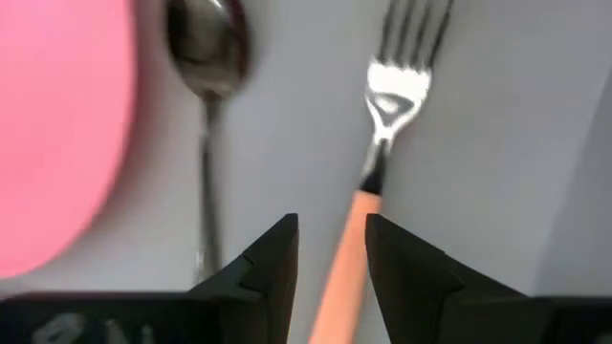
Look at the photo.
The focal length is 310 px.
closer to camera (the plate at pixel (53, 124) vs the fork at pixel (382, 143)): the fork
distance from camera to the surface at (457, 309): 5 cm
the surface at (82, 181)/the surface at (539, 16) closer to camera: the surface at (539, 16)
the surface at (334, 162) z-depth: 13 cm
